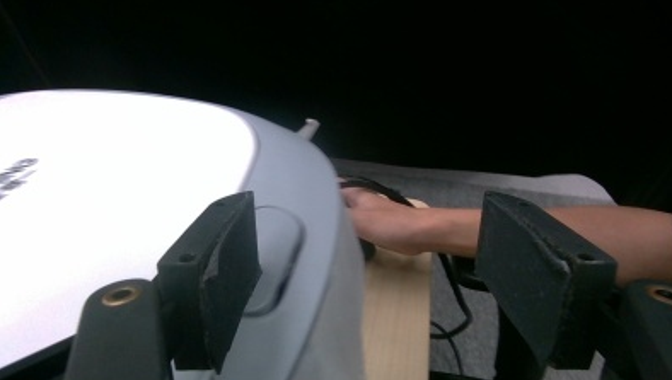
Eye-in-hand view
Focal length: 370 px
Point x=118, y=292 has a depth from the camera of 0.065 m.
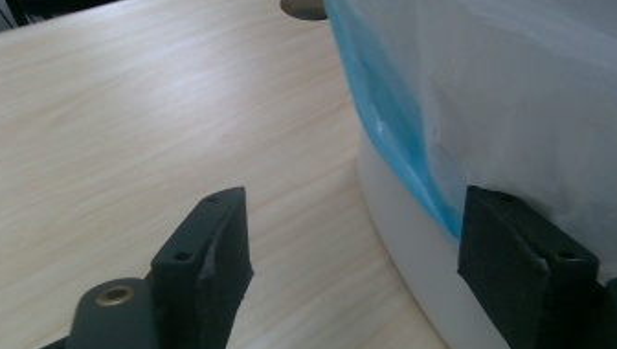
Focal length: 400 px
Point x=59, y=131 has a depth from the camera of 0.229 m.
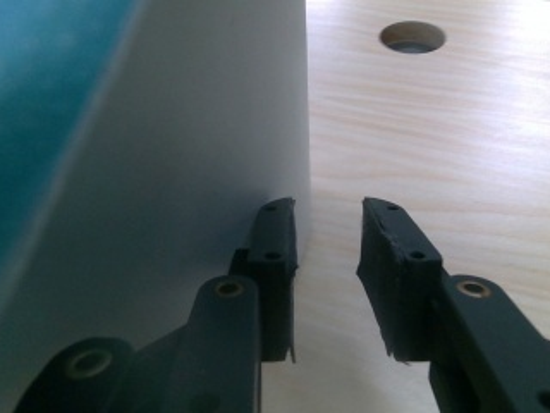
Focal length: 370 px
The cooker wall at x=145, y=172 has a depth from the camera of 0.071 m.
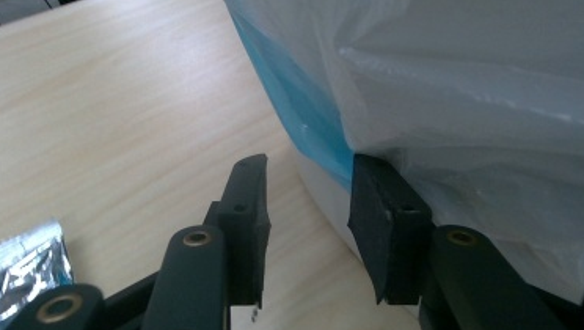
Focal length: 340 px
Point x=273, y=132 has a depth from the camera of 0.215 m.
